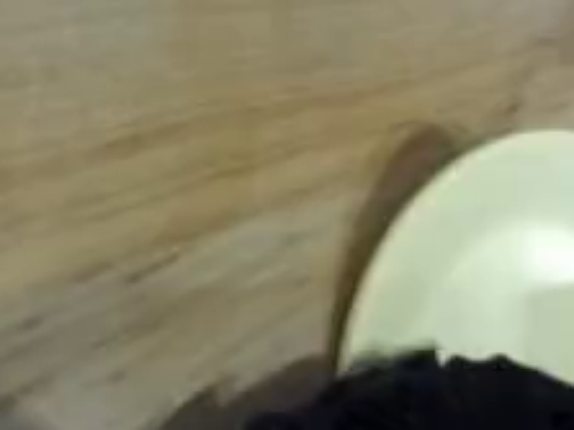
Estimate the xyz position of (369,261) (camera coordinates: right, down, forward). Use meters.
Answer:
(0.018, 0.010, 0.204)

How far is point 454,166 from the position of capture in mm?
210

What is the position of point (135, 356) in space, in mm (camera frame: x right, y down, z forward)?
(-24, 23, 148)

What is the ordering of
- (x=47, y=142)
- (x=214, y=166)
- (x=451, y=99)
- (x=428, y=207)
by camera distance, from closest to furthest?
(x=47, y=142) → (x=214, y=166) → (x=428, y=207) → (x=451, y=99)

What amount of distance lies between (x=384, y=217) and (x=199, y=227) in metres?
0.057

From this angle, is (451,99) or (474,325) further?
(451,99)

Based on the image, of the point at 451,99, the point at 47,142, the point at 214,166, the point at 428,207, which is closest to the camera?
the point at 47,142

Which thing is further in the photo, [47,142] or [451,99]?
[451,99]

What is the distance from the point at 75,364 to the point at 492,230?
111 mm

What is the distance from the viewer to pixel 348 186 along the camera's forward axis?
19.9 centimetres

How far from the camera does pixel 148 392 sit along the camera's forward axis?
0.151m

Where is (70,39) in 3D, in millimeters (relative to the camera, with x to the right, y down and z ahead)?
(-31, -25, 136)

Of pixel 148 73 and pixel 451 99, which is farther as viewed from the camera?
pixel 451 99

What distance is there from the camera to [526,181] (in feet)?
0.706

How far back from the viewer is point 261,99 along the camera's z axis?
17.4 centimetres

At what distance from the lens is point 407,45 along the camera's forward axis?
0.718ft

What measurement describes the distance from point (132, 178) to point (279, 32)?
0.157 ft

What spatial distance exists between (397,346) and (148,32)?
3.53 inches

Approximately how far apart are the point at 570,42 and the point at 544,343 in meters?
0.121

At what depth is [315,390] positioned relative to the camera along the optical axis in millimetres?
198

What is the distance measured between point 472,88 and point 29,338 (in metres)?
0.153

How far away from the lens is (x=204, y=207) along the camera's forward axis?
0.162 m

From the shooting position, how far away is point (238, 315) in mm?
170
